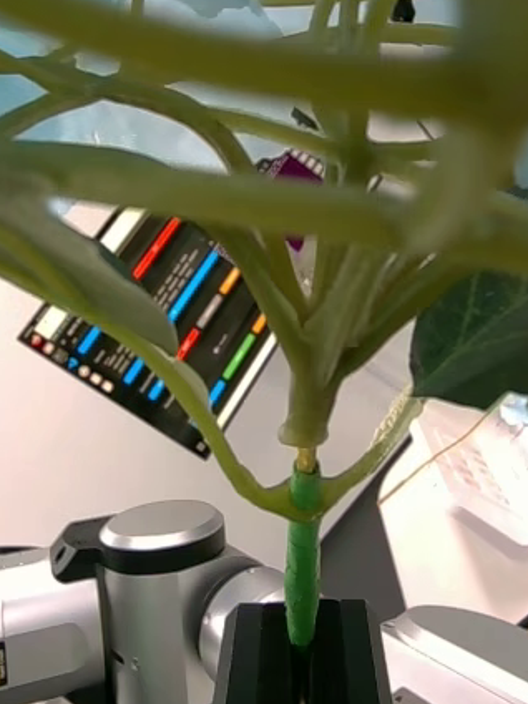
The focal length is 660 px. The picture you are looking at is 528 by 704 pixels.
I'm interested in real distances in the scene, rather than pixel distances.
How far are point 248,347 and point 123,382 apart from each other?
1.266ft

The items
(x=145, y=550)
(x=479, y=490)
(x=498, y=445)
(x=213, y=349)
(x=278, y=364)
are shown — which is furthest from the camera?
(x=278, y=364)

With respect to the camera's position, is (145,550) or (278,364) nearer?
(145,550)

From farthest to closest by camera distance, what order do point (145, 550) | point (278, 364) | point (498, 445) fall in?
1. point (278, 364)
2. point (498, 445)
3. point (145, 550)

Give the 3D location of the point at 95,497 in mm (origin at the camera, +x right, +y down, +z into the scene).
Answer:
(-663, 569, 2658)

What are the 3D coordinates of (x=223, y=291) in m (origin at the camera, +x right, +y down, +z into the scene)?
(-0.126, -0.191, 2.034)

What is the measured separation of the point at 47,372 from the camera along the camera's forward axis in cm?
244.6

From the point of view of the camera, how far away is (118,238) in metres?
2.00

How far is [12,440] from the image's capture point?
2536mm

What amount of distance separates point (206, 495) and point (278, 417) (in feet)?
1.44

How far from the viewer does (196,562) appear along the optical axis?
0.48 metres

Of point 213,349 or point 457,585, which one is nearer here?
point 457,585

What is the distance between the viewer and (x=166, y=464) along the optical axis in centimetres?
261.5

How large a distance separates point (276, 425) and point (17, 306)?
1.06 meters

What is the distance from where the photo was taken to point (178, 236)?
2031 millimetres

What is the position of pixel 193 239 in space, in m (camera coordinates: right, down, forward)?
(-0.220, -0.354, 2.038)

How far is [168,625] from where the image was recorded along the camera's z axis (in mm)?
471

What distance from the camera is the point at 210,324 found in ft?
6.62

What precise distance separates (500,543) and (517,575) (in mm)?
63

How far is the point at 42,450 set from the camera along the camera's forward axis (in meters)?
2.56

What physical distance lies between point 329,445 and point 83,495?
0.99 m

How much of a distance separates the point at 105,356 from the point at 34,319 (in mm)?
228

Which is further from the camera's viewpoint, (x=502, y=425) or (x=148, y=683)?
(x=502, y=425)
